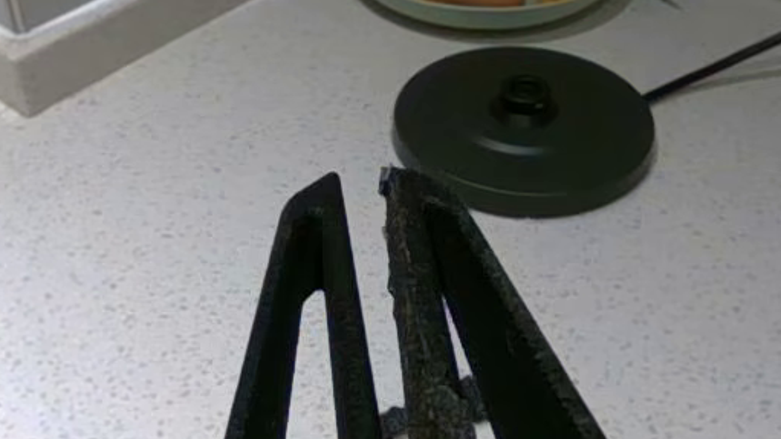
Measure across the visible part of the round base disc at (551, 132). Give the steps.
Real size ≈ 13.7 cm
Endpoints: (393, 132), (653, 132)
Size in pixels = 653 - 393 = 260 px
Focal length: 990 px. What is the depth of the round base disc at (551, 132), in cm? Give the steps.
Distance = focal length * real size / size in pixels = 990 * 13.7 / 260 = 52.2 cm
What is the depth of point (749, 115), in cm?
55.1
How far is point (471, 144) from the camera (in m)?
0.52
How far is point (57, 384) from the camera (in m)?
0.43
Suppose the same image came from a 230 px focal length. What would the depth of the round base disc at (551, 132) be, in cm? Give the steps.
Distance = focal length * real size / size in pixels = 230 * 13.7 / 260 = 12.1 cm
